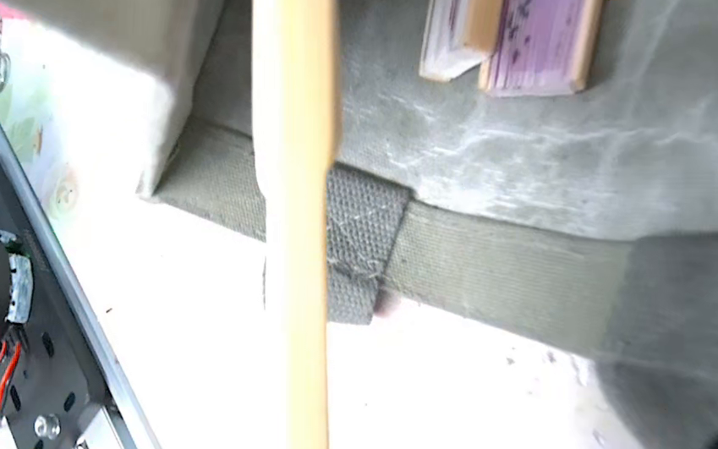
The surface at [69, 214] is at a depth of 30.3 cm.
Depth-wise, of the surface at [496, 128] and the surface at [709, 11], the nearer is the surface at [709, 11].
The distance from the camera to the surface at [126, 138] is 28.9 cm.
